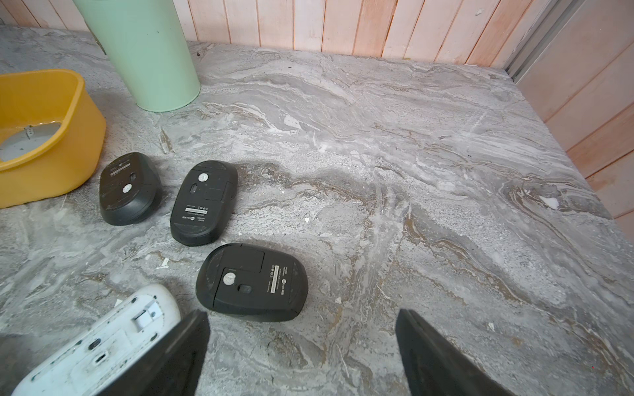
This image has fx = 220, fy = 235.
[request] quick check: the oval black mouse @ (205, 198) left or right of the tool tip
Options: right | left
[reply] left
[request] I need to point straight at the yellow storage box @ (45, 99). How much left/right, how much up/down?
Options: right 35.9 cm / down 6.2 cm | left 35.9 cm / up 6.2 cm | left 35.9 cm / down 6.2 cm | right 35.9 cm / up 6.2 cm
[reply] left 35.9 cm / up 6.2 cm
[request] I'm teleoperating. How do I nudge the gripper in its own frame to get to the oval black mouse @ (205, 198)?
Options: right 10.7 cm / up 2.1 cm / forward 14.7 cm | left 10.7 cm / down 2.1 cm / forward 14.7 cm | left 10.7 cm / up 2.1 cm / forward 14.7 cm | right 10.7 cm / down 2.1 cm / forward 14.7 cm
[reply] left 10.7 cm / down 2.1 cm / forward 14.7 cm
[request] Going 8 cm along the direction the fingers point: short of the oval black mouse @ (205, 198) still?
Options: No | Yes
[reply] Yes
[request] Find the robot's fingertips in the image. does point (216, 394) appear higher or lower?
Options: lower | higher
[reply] lower
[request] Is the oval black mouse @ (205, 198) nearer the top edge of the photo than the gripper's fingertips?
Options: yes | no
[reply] yes
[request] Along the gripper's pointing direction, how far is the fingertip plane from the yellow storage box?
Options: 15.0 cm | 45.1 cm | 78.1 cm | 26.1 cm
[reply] 26.1 cm
